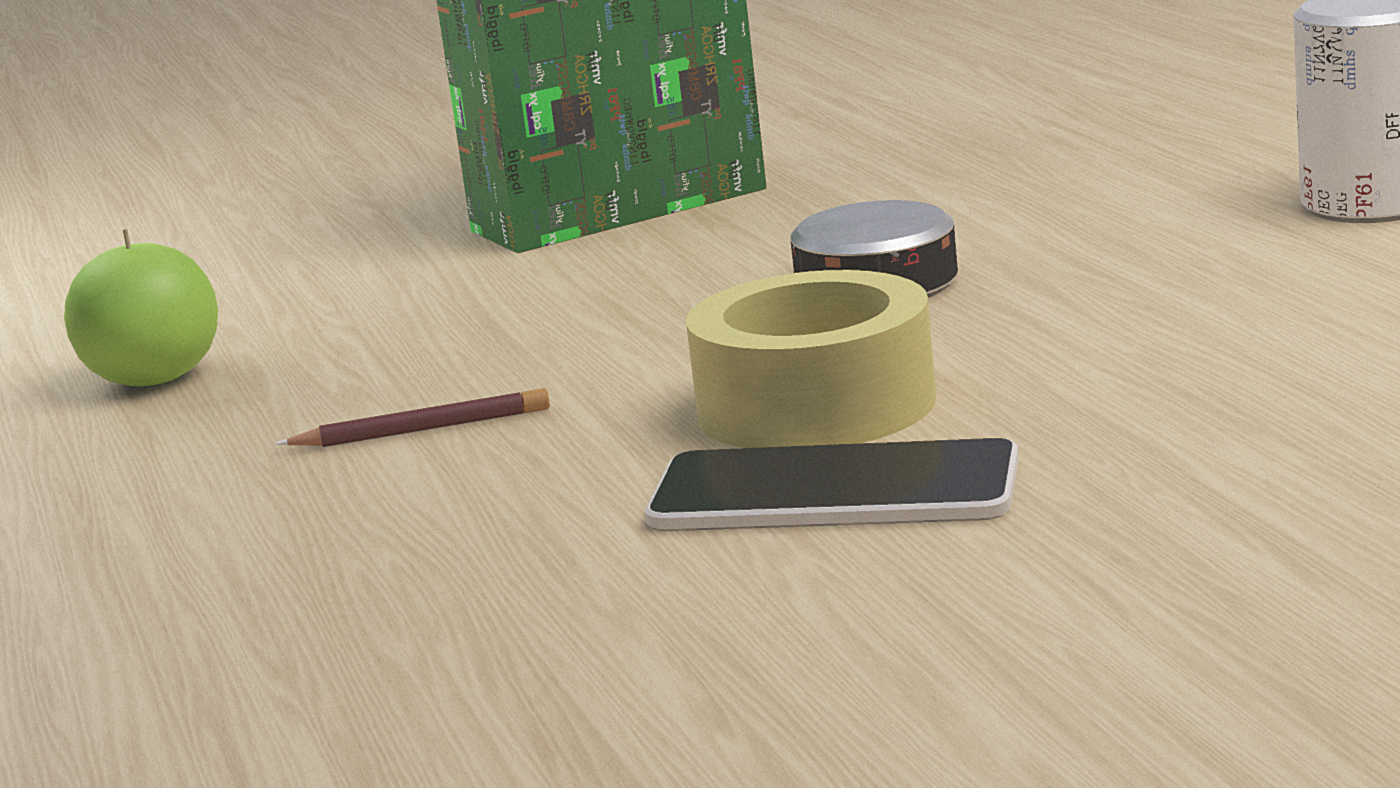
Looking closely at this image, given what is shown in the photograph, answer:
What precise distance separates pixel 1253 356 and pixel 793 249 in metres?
0.26

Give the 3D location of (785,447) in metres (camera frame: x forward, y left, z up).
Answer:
(1.106, -0.037, -0.023)

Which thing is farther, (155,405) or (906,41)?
(906,41)

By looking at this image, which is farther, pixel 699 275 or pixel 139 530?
pixel 699 275

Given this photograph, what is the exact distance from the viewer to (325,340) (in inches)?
53.26

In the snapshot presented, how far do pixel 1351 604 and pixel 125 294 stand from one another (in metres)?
0.64

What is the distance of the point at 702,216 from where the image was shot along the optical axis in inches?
58.91

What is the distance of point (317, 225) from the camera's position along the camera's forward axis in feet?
5.17

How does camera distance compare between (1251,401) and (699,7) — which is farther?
(699,7)

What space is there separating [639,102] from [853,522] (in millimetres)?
505

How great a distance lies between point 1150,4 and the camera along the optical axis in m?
1.90

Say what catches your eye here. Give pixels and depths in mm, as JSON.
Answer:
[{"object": "can", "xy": [880, 242], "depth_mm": 1285}, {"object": "pen", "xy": [423, 419], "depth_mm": 1197}]

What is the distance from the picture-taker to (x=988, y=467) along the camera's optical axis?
1058 mm

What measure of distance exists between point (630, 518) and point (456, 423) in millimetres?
161

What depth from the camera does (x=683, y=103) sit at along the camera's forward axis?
1494 millimetres

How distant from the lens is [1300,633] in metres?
0.90

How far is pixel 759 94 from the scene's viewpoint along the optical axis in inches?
69.77

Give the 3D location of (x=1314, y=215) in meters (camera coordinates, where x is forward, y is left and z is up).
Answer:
(1.362, -0.328, 0.095)
